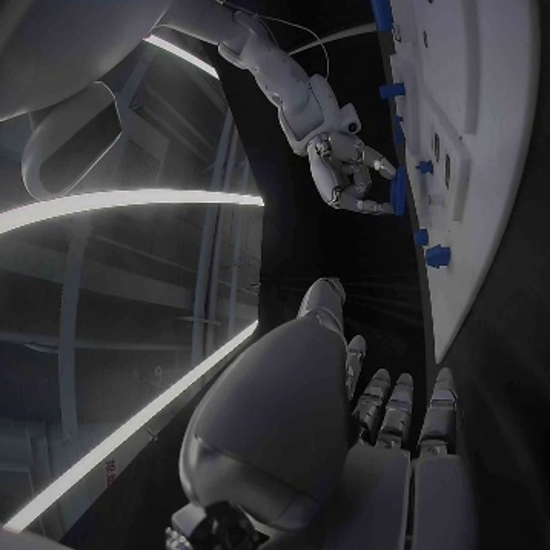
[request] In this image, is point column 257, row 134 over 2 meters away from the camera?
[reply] no
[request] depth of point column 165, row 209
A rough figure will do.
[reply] Looks like 2.11 meters.
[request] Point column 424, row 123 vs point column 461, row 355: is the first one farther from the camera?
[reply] yes
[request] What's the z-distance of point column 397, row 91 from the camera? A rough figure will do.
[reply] The camera is 0.25 meters from point column 397, row 91.
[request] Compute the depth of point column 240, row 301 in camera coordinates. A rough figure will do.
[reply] Looks like 2.50 meters.
